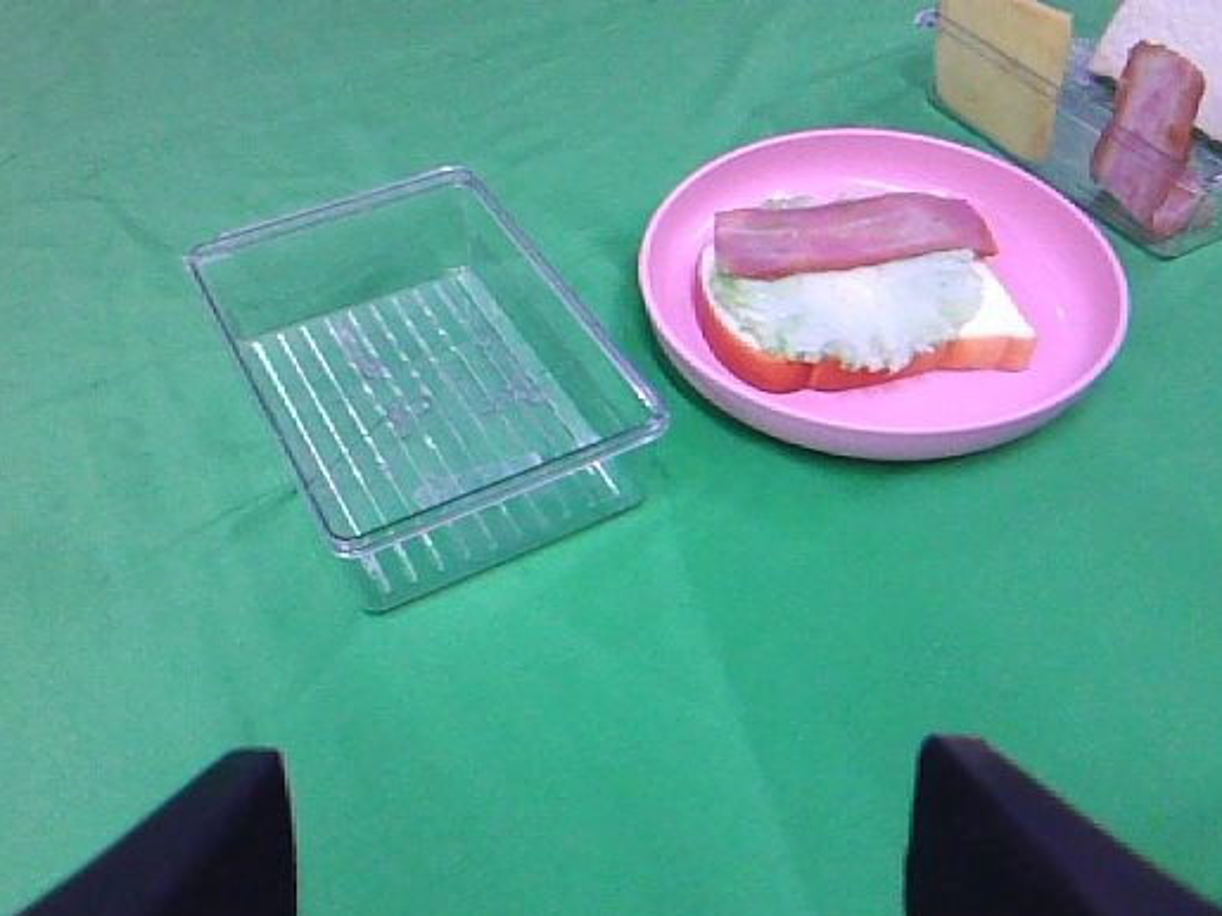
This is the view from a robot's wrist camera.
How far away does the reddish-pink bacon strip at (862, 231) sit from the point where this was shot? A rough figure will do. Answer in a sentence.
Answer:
The estimated depth of the reddish-pink bacon strip at (862, 231) from the camera is 21 inches.
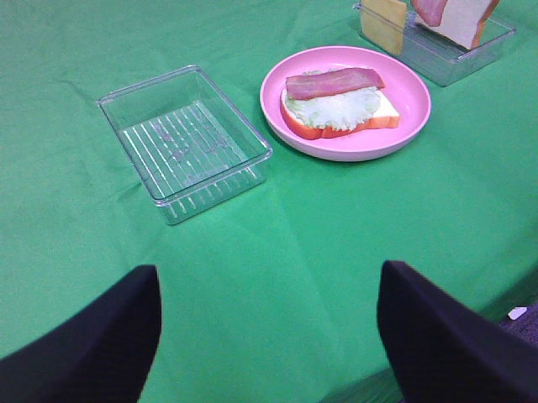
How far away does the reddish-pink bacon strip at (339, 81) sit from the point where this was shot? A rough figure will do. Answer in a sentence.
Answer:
The estimated depth of the reddish-pink bacon strip at (339, 81) from the camera is 21 inches.
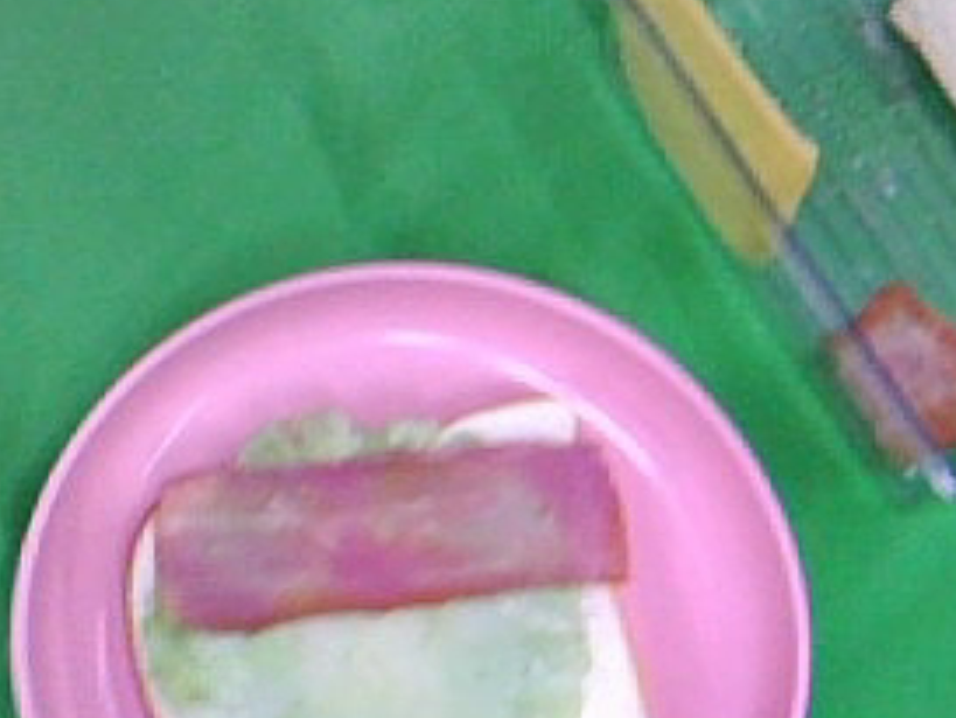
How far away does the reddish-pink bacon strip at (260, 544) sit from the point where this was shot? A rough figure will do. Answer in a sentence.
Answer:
The estimated depth of the reddish-pink bacon strip at (260, 544) from the camera is 18 inches.
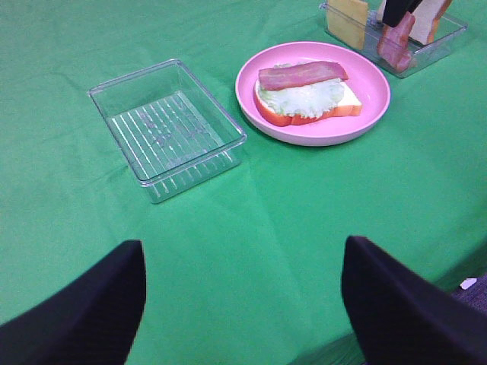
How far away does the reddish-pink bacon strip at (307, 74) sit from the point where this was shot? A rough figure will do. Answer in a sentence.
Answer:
The estimated depth of the reddish-pink bacon strip at (307, 74) from the camera is 21 inches.
